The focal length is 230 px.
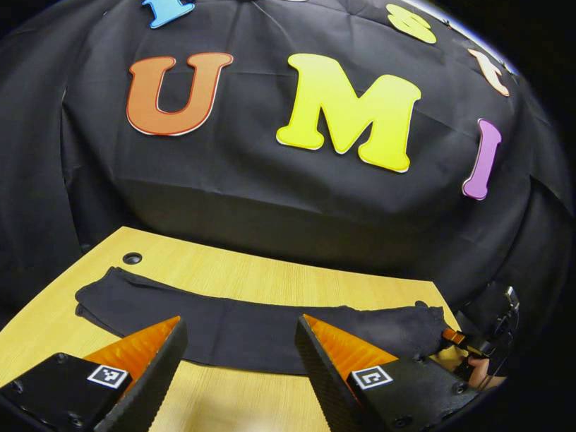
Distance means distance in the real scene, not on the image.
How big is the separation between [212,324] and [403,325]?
448 millimetres

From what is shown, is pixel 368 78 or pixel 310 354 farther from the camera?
pixel 368 78

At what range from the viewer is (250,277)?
1.817ft

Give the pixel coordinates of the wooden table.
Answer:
[235, 425]

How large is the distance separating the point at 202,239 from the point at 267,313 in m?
0.34

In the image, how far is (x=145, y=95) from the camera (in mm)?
449

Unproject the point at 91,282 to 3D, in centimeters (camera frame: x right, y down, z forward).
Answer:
(-44.8, 17.0, 35.2)

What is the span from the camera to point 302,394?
0.26 meters

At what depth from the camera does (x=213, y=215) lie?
0.60 metres

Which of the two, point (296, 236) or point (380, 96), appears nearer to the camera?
point (380, 96)

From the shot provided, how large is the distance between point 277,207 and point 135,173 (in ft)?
1.40

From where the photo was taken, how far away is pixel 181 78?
0.44 metres

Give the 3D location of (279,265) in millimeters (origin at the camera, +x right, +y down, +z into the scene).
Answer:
(-21, 163, 637)

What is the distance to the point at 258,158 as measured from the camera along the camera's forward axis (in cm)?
53.1

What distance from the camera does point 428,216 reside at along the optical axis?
0.59 meters

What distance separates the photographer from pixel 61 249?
20.29 inches

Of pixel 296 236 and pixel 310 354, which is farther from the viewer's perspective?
pixel 296 236

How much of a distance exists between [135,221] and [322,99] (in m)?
0.70
